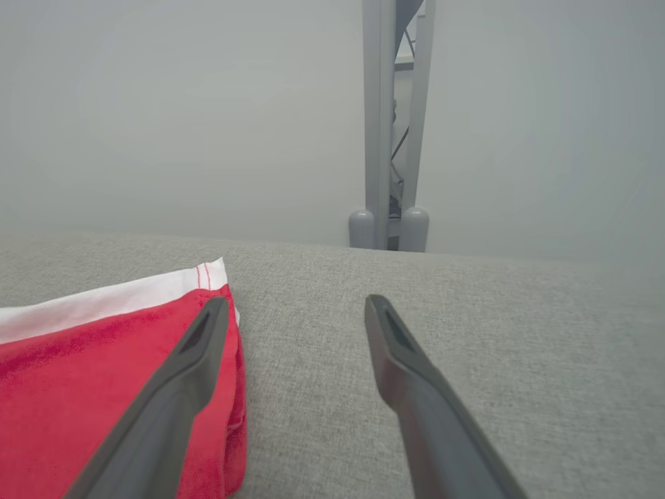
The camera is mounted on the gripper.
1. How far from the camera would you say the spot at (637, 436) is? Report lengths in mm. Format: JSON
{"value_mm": 127}
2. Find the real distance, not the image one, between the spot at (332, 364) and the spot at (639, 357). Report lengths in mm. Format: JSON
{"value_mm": 134}
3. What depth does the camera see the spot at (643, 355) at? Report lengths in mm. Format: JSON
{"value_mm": 158}
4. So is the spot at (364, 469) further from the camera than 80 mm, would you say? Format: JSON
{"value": true}
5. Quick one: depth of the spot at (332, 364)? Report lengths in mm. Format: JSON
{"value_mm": 157}
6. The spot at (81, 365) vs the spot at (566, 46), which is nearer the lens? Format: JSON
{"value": "spot at (81, 365)"}
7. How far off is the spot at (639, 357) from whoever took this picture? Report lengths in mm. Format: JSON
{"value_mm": 158}
